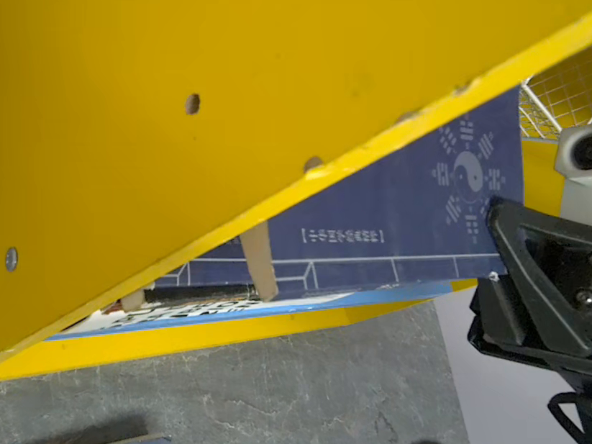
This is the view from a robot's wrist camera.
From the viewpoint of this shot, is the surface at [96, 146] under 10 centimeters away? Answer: No
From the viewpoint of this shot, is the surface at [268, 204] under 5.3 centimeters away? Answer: No
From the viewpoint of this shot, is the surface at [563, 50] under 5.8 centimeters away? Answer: No
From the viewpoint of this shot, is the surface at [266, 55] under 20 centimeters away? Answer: Yes
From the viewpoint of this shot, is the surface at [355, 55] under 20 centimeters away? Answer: Yes
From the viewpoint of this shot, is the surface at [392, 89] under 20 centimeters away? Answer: Yes
